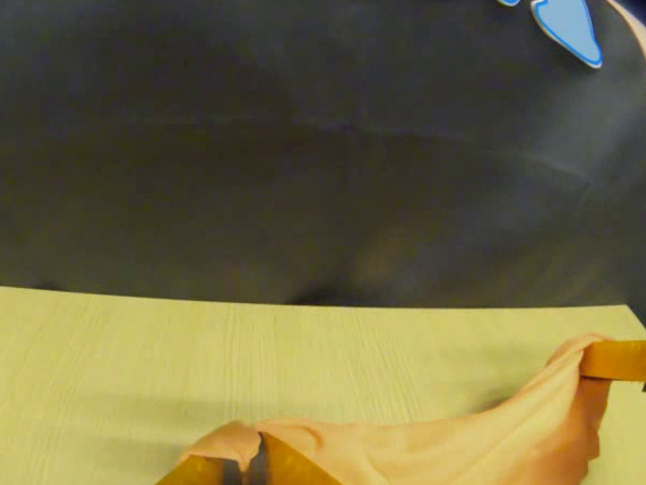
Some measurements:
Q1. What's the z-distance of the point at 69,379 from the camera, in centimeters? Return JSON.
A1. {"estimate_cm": 19.1}

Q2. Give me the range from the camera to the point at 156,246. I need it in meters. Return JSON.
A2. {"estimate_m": 0.268}

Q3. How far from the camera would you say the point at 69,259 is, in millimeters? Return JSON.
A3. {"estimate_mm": 252}

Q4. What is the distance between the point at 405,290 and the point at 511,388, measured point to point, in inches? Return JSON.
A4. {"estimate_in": 6.4}

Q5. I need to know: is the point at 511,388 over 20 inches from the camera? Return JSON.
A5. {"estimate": false}

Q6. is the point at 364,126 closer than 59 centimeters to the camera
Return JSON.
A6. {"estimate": true}

